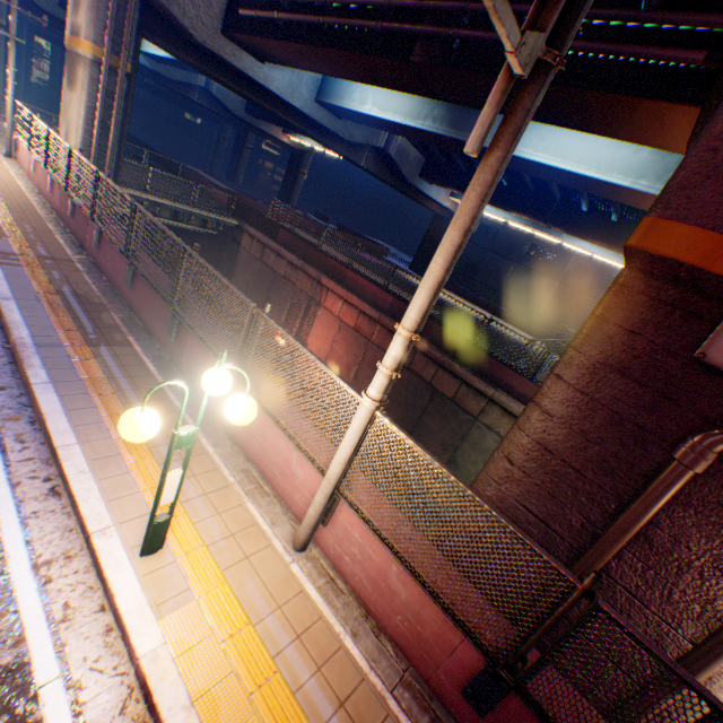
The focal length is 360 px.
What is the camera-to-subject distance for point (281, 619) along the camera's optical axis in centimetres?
381

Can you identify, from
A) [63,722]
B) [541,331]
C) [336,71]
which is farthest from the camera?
[541,331]

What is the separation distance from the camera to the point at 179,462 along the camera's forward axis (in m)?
5.02

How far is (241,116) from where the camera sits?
41.3 meters

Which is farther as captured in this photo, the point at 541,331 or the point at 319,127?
the point at 541,331

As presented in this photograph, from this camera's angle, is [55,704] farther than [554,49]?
Yes

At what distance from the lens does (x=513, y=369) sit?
1352 cm

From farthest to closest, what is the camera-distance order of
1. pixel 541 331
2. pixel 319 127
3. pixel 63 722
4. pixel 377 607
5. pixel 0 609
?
pixel 541 331 > pixel 319 127 > pixel 377 607 > pixel 0 609 > pixel 63 722

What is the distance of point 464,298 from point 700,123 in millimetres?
32159

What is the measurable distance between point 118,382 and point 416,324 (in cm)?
520

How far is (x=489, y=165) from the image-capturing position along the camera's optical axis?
2877mm

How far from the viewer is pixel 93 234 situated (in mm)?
9445

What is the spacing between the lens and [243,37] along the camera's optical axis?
14.5 meters

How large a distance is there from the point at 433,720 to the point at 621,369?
402 centimetres

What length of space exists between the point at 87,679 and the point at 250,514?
2039mm

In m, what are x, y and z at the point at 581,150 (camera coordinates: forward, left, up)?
(12.07, -7.34, 7.03)

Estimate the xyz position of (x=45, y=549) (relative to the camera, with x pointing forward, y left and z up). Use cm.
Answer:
(366, 320, -191)

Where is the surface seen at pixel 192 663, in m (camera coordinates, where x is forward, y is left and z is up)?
(3.19, 1.49, -2.67)

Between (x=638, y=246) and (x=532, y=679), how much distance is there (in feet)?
14.1

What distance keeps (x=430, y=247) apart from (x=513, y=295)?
43.4 ft

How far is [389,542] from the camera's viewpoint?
12.5 feet

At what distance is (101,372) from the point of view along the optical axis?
595 centimetres

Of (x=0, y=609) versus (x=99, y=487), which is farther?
(x=99, y=487)
